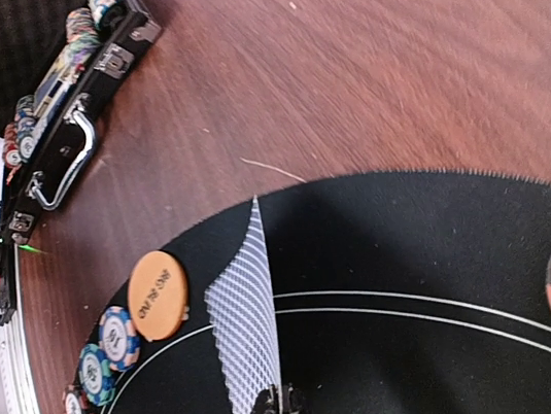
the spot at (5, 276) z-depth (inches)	13.6
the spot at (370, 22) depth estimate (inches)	5.9
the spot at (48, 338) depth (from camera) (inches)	10.3
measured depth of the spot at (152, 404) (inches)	6.6
